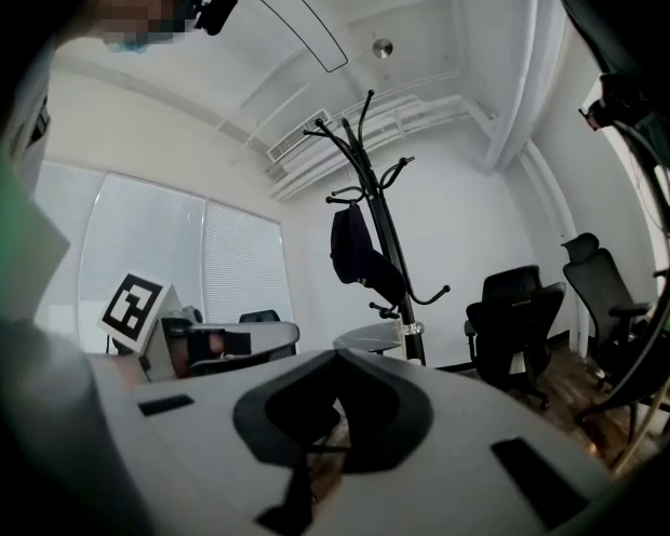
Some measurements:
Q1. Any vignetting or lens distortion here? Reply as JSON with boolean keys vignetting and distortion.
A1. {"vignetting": true, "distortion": true}

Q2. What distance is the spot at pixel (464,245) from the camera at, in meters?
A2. 1.39

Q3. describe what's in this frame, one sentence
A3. A fisheye wrist-camera view of a white-walled office with a black coat rack holding a dark cap, some black office chairs, grey tables and a cube with a black-and-white marker on it.

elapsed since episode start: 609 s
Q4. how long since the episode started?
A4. 609 s

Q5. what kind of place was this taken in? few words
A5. Indoor office or meeting room

